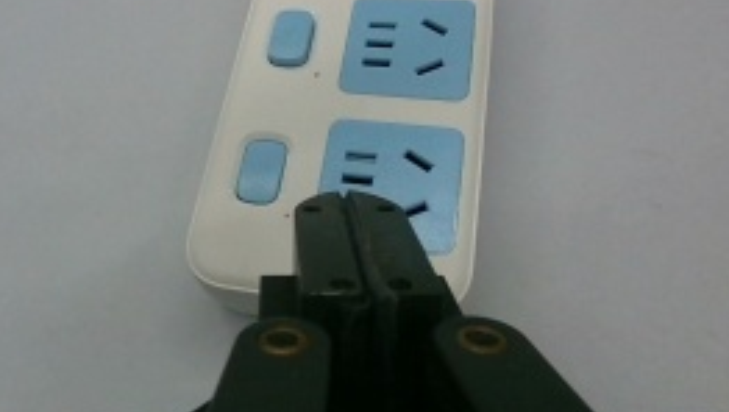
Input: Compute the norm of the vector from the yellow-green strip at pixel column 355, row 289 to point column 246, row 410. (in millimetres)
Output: yellow-green strip not found
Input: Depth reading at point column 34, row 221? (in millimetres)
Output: 186mm
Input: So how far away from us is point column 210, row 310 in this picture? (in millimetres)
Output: 172mm
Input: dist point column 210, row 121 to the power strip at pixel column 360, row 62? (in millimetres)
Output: 60mm
